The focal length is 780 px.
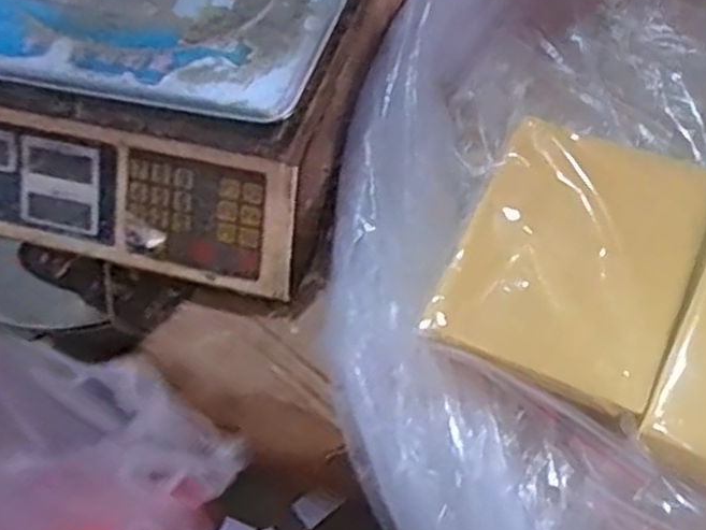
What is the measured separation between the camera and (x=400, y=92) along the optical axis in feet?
1.902

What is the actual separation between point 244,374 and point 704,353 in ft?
1.082

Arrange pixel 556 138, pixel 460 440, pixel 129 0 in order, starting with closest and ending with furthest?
pixel 460 440 < pixel 556 138 < pixel 129 0

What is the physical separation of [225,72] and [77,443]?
0.260m

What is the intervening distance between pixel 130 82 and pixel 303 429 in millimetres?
266

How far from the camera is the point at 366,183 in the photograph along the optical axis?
56.3 centimetres

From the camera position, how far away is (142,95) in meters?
0.584

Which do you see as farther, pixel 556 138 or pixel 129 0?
pixel 129 0

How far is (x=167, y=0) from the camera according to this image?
62.2 centimetres

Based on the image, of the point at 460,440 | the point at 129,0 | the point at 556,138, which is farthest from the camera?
the point at 129,0

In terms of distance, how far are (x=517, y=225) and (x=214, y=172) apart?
211 millimetres

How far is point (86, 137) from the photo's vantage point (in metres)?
0.628

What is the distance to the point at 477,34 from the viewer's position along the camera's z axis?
0.657 metres

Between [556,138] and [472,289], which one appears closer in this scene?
[472,289]

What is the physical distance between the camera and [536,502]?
459 millimetres

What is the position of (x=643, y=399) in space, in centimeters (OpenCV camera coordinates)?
(18.1, 8.3, 45.8)

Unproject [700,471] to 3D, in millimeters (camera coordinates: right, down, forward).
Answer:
(209, 124, 436)

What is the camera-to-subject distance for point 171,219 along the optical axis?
0.600m

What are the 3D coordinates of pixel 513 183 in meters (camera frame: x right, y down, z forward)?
(0.116, -0.058, 0.543)

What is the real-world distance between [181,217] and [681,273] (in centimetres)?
35.3

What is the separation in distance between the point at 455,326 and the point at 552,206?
11.4cm

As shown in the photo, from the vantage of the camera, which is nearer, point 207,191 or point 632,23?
point 207,191

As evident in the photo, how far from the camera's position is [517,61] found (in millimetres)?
658
